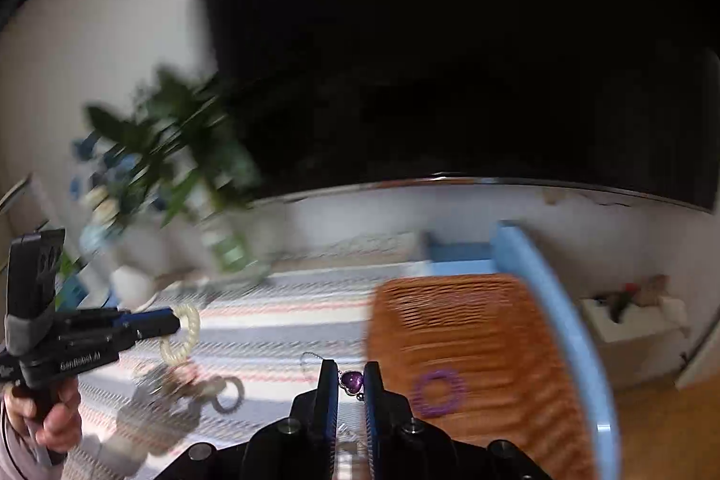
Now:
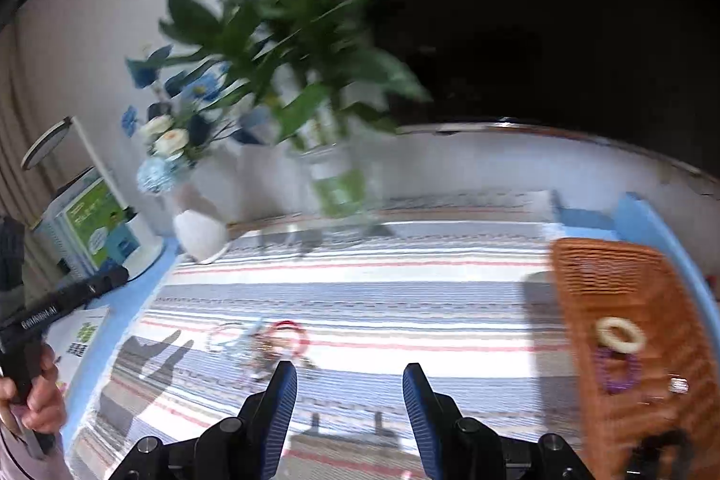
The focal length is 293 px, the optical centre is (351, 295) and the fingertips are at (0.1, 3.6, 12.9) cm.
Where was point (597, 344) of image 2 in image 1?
[417, 378]
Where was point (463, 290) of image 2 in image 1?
[317, 330]
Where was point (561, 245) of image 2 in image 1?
[388, 287]
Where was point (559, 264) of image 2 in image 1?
[386, 305]
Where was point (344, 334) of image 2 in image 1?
[222, 368]
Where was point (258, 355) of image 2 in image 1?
[165, 386]
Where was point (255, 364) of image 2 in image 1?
[162, 392]
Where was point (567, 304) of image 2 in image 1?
[388, 342]
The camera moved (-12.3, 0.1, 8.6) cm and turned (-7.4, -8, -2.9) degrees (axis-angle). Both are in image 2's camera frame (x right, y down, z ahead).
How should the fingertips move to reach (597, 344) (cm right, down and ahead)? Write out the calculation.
Same point in image 1: (417, 378)
Lens distortion: too large to triangulate
Estimated depth: about 20.5 cm
Right of the camera: about 23.7 cm
Down from the camera: about 4.7 cm
From the fingertips = (right, down, depth) - fingertips = (23.7, 4.7, 20.5) - (0.1, 3.6, 12.9) = (23.6, 1.1, 7.6) cm
If I closed now, would that point be between the fingertips? no
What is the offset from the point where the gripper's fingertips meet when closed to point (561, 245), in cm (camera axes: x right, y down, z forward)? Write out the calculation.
Same point in image 1: (388, 287)
Lens distortion: too large to triangulate
Estimated depth: about 23.7 cm
Right of the camera: about 21.3 cm
Down from the camera: about -5.0 cm
From the fingertips = (right, down, depth) - fingertips = (21.3, -5.0, 23.7) - (0.1, 3.6, 12.9) = (21.2, -8.6, 10.8) cm
If I closed now, would that point be between the fingertips? no
